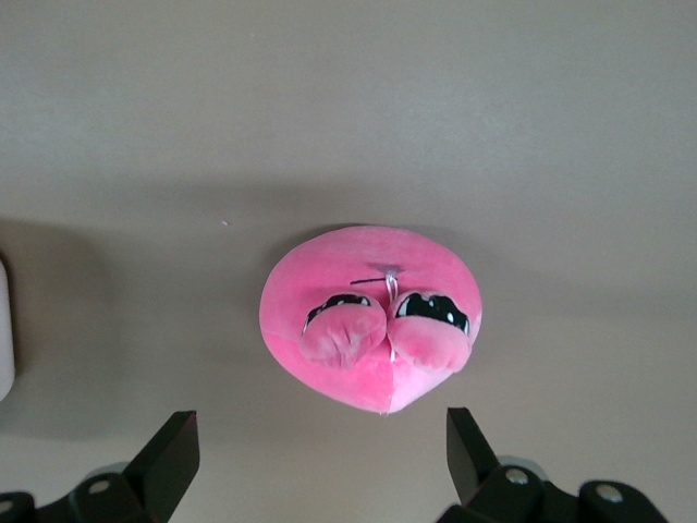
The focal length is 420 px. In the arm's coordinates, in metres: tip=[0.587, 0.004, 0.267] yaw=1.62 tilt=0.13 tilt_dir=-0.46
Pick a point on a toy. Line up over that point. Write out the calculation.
Toy: pixel (371, 309)
Spot straight below the gripper: (338, 341)
Gap right in the picture ≈ 0.018 m
Gap up in the picture ≈ 0.013 m
Picture right, in the arm's axes = (cos(yaw), sin(yaw)) = (cos(1.62), sin(1.62)) = (-0.049, 0.999)
Picture up, in the arm's axes = (-sin(yaw), cos(yaw)) = (-0.999, -0.049)
Move = gap right × picture right + gap up × picture up = 0.018 × (-0.049, 0.999) + 0.013 × (-0.999, -0.049) = (-0.014, 0.017) m
Target = tip + move = (0.587, 0.004) + (-0.014, 0.017) = (0.573, 0.021) m
Distance to move = √((-0.014)² + 0.017²) = 0.022 m
Lined up to begin with (within 0.02 m)? 0.022 ≥ 0.02, so no
